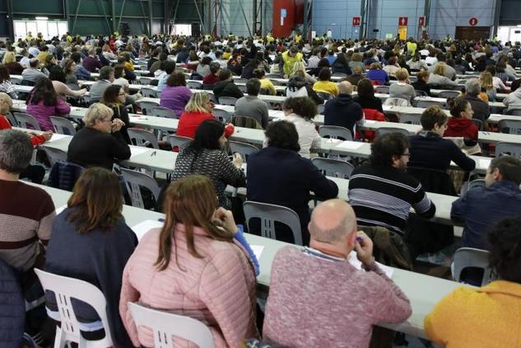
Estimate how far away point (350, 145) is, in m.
5.17
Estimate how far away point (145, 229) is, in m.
3.00
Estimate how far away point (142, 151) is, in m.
4.83
